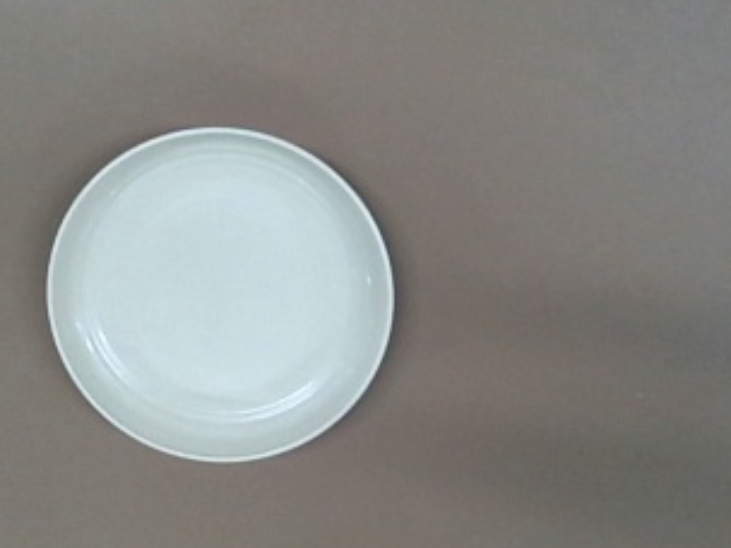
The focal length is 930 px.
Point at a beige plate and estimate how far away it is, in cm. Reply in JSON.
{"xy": [220, 296], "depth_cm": 55.4}
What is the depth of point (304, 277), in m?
0.548
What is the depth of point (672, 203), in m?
0.536
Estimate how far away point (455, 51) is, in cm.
52.0
